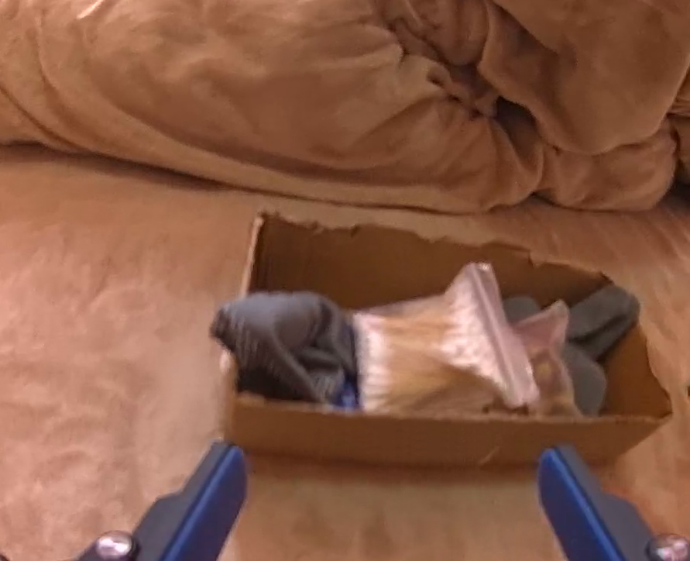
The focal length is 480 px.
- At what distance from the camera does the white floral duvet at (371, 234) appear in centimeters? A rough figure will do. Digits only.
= not visible
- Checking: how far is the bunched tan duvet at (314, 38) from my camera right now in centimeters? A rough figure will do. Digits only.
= 33
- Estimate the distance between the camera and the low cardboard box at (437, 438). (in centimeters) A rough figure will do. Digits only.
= 21
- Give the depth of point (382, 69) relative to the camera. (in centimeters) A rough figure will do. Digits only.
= 36
